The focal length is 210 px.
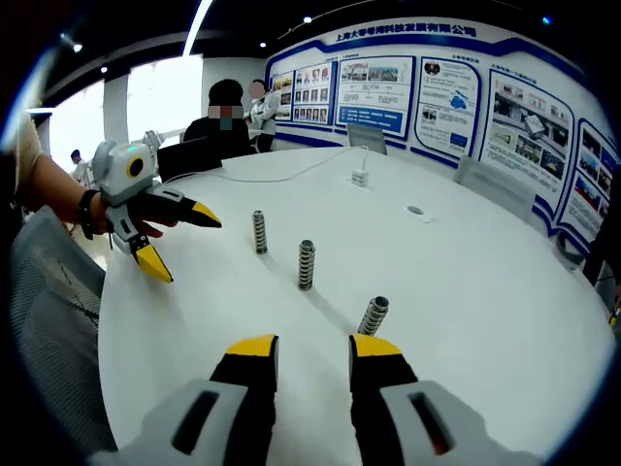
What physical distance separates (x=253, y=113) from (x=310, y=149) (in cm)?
177.5

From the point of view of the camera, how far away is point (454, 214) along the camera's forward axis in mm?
438

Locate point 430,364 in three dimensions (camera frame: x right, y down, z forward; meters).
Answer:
(0.108, 0.115, 0.142)

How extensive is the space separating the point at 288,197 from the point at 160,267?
0.305 m

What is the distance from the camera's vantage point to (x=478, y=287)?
0.223m

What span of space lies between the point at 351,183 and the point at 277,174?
0.688 ft

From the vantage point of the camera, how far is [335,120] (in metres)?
2.644

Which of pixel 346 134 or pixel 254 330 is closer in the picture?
pixel 254 330

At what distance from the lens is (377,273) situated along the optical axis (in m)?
0.246

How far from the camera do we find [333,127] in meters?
2.728

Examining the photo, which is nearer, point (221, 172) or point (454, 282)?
point (454, 282)

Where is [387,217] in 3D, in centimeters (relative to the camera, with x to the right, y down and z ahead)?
(14.2, -4.3, 37.7)

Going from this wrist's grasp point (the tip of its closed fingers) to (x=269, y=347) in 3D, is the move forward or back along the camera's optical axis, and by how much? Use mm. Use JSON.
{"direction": "back", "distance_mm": 36}

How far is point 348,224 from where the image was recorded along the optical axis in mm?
343

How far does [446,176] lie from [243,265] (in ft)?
7.058

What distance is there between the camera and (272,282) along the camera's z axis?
0.733 ft

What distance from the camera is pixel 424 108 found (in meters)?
1.568

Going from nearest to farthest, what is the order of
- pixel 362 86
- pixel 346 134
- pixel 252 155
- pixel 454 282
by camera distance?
pixel 454 282 < pixel 252 155 < pixel 362 86 < pixel 346 134

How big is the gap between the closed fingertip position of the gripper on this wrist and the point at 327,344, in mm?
50

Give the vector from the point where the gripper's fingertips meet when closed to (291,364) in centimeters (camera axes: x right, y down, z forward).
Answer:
(-2.3, 4.1, 2.1)

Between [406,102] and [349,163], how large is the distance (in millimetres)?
1781

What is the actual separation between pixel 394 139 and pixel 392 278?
2319mm

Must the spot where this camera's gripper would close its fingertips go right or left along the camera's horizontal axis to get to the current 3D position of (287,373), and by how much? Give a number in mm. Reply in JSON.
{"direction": "left", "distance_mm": 25}

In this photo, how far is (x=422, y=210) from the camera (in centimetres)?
42.7

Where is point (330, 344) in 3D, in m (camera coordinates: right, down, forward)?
(0.014, 0.092, 0.165)

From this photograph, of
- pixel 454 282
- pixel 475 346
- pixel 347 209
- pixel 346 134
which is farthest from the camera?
pixel 346 134

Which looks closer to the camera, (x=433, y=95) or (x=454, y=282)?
(x=454, y=282)
